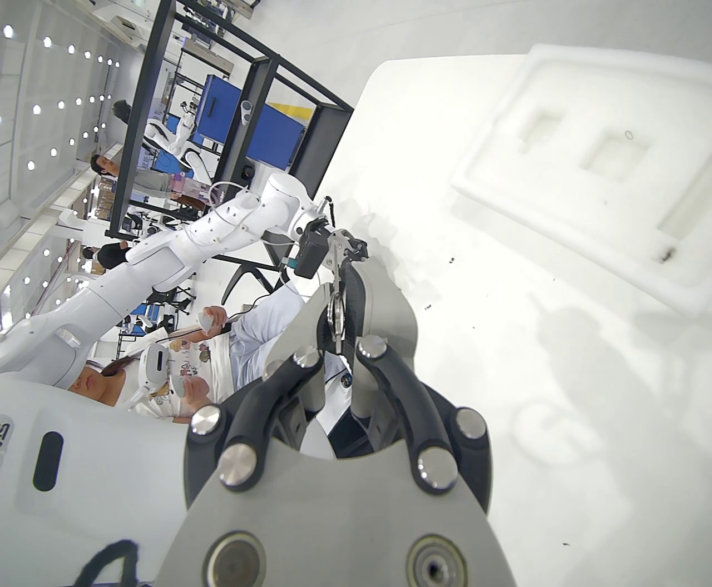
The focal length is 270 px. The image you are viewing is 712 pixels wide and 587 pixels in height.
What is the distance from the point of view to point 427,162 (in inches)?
18.69

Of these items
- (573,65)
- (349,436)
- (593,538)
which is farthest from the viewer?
(349,436)

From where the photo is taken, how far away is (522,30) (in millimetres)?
947

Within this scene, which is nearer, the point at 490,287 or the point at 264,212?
the point at 490,287

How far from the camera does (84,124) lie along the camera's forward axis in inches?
159.15

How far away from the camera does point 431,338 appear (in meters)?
0.417

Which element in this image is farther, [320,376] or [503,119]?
[503,119]

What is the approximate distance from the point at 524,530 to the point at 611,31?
52.58 inches

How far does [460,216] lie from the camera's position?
412 millimetres

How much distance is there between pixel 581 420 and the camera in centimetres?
26.4

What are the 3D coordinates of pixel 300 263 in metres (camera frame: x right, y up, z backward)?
(-0.073, 0.027, -0.401)

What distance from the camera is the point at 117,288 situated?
523 mm

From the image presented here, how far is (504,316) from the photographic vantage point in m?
0.342

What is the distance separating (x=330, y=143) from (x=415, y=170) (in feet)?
2.386

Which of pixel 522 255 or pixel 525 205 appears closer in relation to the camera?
pixel 525 205

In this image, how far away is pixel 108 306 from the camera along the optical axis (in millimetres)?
515

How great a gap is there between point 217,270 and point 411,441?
3997 millimetres

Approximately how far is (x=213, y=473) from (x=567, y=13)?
4.942 ft

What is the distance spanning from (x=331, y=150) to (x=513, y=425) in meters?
1.062

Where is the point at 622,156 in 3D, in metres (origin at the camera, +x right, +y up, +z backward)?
(0.285, 0.129, -0.251)

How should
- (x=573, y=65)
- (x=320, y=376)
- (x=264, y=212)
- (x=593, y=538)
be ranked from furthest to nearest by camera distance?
(x=264, y=212) > (x=573, y=65) > (x=593, y=538) > (x=320, y=376)

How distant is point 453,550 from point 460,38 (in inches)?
67.29

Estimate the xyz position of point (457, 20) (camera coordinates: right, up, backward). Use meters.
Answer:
(0.529, 1.258, -1.191)
